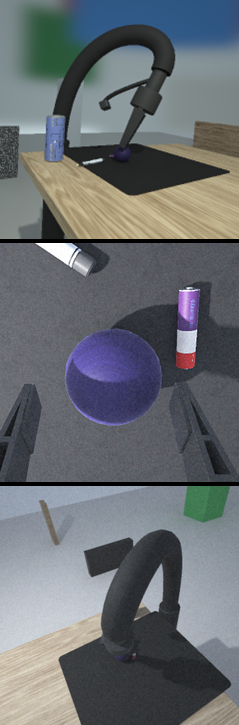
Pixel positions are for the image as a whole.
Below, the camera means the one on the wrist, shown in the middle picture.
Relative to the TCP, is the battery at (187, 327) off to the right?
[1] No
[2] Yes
2
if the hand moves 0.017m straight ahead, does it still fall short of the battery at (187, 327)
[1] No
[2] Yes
2
